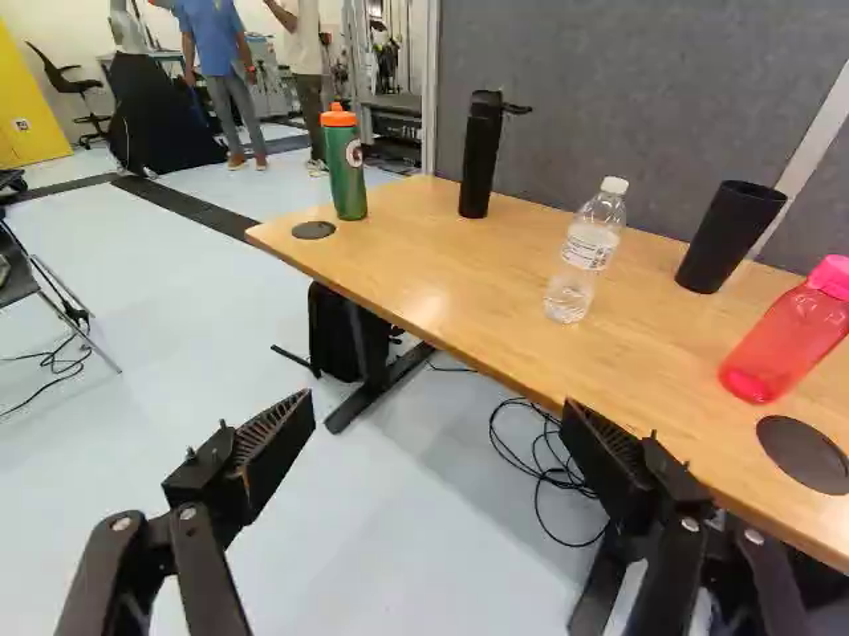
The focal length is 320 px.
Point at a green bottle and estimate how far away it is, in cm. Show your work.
Location: (348, 188)
Edges: (326, 164), (361, 158)
Span in pixels = √((361 - 326)² + (164 - 158)²) = 36 px
Actual span ≈ 7.2 cm
Depth = focal length × actual span / span in pixels = 320 × 7.2 / 36 = 64.0 cm
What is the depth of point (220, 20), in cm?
236.5
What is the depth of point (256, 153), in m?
3.25
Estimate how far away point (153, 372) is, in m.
1.23
